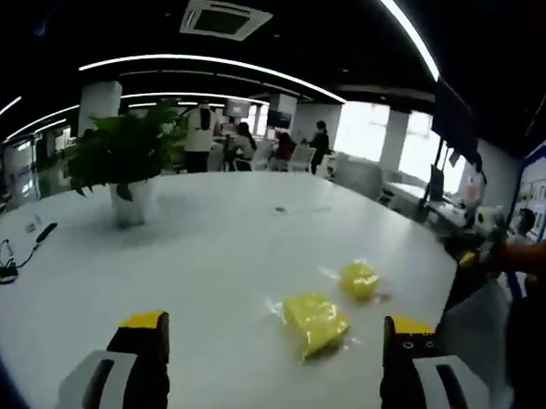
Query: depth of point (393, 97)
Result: about 139 in
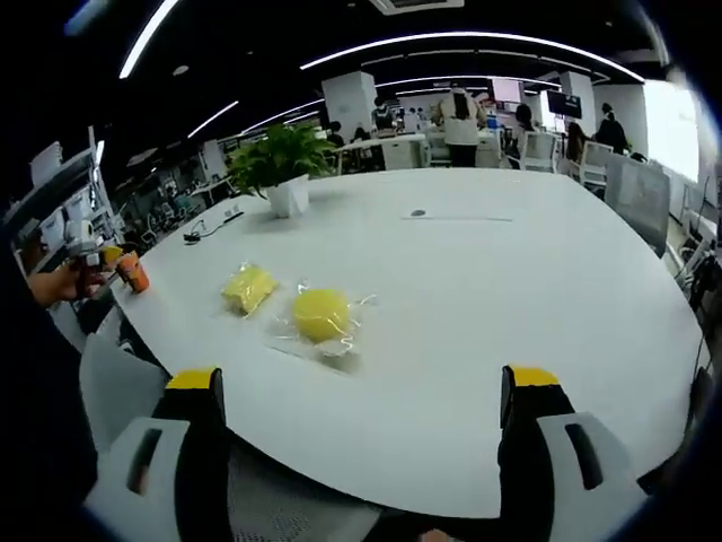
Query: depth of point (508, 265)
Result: about 14 in
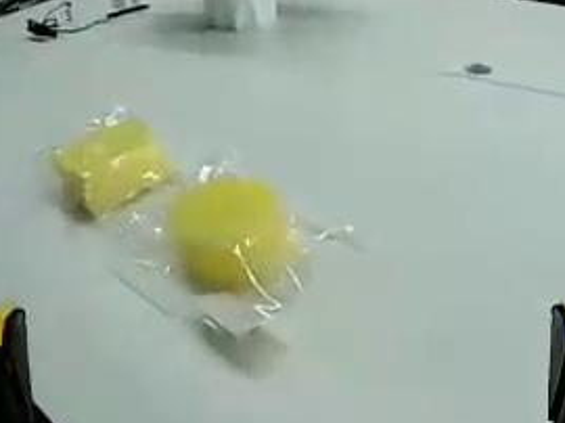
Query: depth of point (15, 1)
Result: about 178 in
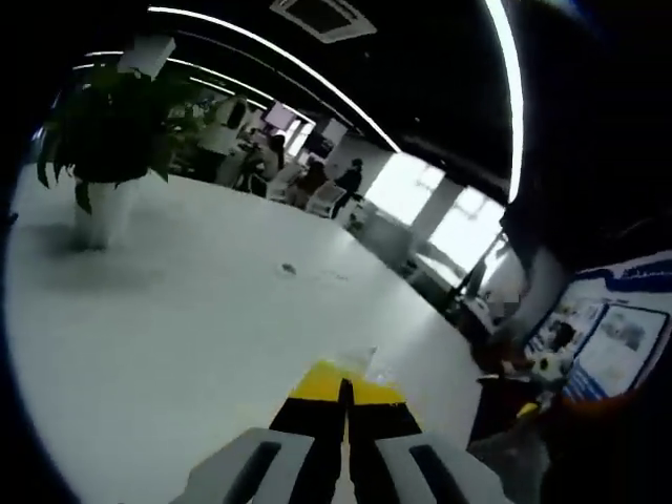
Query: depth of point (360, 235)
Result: about 64 in
